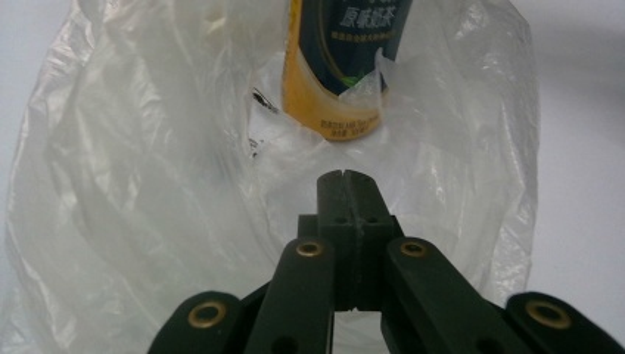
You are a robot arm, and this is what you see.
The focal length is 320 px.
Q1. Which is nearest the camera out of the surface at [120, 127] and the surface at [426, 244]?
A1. The surface at [426, 244] is closest.

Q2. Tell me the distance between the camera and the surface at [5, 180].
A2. I'd say 15.4 centimeters.

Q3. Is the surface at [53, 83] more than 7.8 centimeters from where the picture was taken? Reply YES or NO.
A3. YES

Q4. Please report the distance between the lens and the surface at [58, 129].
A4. 17.0 centimeters from the camera.

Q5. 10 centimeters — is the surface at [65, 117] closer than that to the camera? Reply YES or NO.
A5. NO

